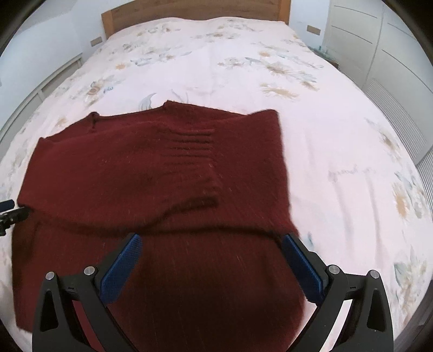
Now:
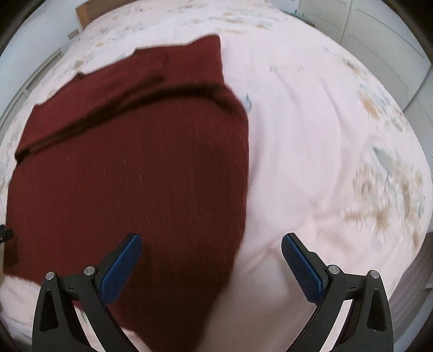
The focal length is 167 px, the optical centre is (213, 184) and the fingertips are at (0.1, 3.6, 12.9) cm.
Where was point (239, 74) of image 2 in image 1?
[301, 189]
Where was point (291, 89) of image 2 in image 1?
[346, 214]
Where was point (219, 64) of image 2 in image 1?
[286, 180]
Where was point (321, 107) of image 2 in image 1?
[367, 234]
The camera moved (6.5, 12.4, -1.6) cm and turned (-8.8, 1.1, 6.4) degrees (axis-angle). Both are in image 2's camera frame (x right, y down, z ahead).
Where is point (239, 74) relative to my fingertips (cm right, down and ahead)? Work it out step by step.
Same point in image 1: (301, 189)
Lens distortion: too large to triangulate
Depth ≈ 19.7 cm
Right of the camera ≈ 3.8 cm
Down from the camera ≈ -15.5 cm
Offset = (right, down, depth) - fingertips = (3.8, -15.5, 19.7) - (0.1, 3.6, 12.9) = (3.7, -19.1, 6.8) cm
Between the fingers? no
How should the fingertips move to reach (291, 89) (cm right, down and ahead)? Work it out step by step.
Same point in image 1: (346, 214)
Lens distortion: too large to triangulate
Depth ≈ 18.4 cm
Right of the camera ≈ 10.7 cm
Down from the camera ≈ -13.0 cm
Offset = (right, down, depth) - fingertips = (10.7, -13.0, 18.4) - (0.1, 3.6, 12.9) = (10.6, -16.6, 5.5) cm
Between the fingers? no
